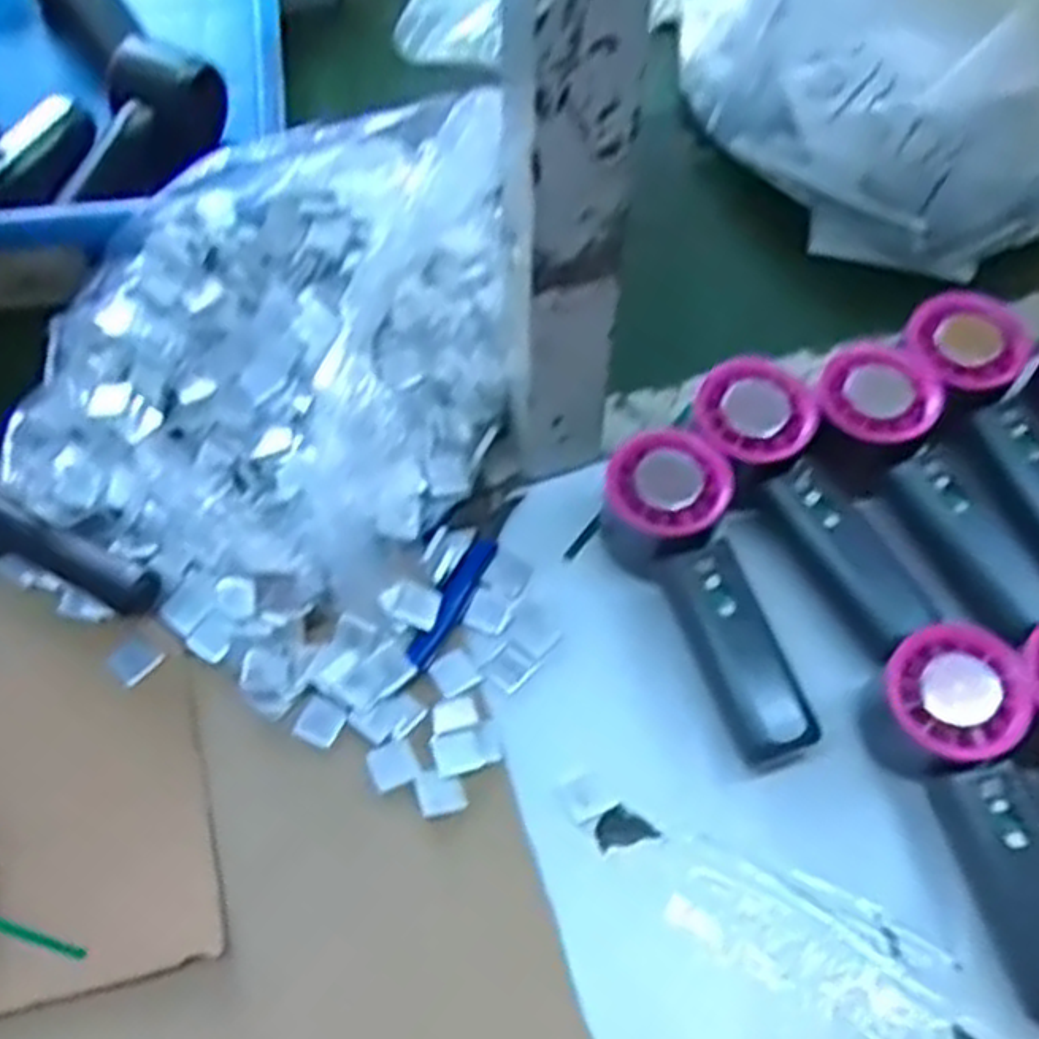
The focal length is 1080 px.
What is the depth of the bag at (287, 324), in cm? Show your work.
Edges: (280, 134), (280, 625)
Actual size ~ 24.6 cm
Apparent size = 625 - 134 = 491 px
Distance from the camera = focal length * actual size / apparent size = 1080 * 24.6 / 491 = 54.1 cm
